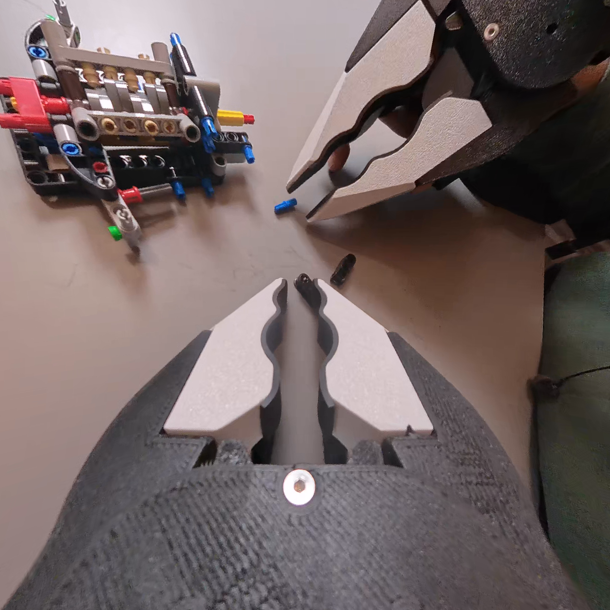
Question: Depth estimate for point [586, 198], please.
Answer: 10.5 inches

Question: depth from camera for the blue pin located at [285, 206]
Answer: 6.8 inches

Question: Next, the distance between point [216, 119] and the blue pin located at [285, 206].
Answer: 2.3 inches

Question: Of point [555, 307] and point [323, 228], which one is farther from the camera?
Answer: Point [555, 307]

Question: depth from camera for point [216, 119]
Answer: 5.6 inches

